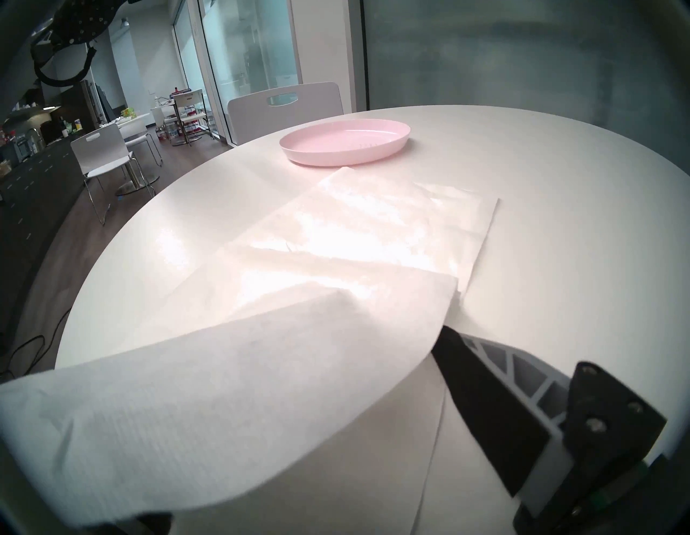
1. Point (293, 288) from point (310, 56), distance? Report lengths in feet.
The direct distance between point (293, 288) and point (310, 56) works out to 5.0 ft.
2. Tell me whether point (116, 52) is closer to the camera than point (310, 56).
no
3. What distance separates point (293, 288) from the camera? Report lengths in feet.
From where the picture was taken, point (293, 288) is about 0.5 ft away.
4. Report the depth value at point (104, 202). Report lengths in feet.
Relative to the camera, point (104, 202) sits at a depth of 8.7 ft.
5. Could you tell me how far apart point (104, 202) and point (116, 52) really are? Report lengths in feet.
A straight line from point (104, 202) to point (116, 52) would be 12.5 ft long.
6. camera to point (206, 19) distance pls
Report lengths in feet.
From where the picture was taken, point (206, 19) is about 8.4 ft away.
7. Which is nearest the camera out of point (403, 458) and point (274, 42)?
Measured from the camera, the closer of point (403, 458) and point (274, 42) is point (403, 458).
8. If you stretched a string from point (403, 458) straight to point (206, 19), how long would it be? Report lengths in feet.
The distance from point (403, 458) to point (206, 19) is 13.9 ft.
